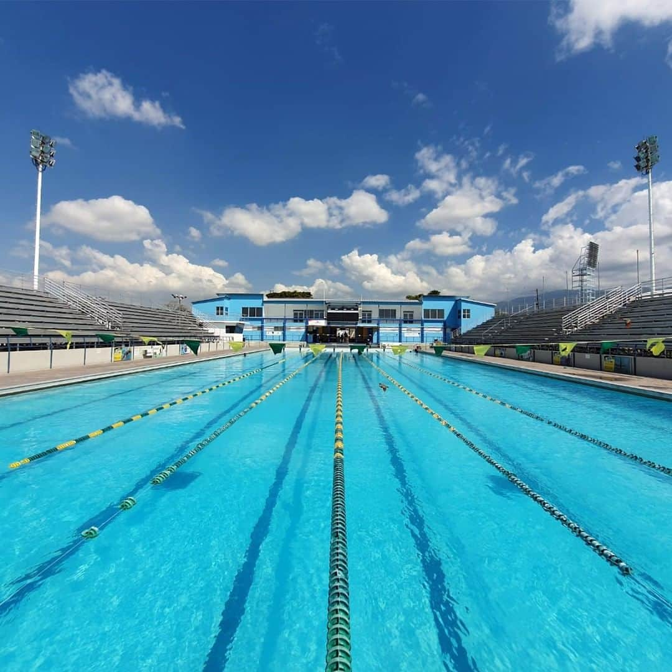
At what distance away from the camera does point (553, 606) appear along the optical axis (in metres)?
3.07

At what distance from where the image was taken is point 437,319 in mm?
48281

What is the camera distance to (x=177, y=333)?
29375mm

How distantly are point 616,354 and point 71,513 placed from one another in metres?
20.9

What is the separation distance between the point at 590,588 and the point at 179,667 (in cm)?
374

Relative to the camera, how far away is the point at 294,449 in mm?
7039

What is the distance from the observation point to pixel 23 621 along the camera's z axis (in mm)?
2816

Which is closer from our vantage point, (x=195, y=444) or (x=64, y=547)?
(x=64, y=547)

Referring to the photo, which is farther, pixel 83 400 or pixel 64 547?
pixel 83 400

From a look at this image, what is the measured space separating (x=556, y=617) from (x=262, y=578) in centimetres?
275

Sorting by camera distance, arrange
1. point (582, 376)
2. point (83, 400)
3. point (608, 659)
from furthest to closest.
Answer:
1. point (582, 376)
2. point (83, 400)
3. point (608, 659)

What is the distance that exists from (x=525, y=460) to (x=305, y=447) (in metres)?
4.38

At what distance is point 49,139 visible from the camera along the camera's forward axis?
2538 centimetres

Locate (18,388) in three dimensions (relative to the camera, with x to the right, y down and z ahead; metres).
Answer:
(-10.33, 1.71, 10.87)

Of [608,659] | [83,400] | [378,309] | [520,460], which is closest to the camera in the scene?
[608,659]

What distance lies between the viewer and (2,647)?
2.57 m

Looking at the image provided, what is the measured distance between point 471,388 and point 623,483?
8.84 meters

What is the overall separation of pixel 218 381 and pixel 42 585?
12.3 m

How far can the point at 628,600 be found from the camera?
3.13m

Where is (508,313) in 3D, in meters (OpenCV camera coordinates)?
(18.84, -2.42, 36.53)

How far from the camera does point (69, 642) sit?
267 cm

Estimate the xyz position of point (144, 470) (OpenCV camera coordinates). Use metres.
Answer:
(-3.34, 2.35, 5.81)

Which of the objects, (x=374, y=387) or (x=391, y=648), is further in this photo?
(x=374, y=387)
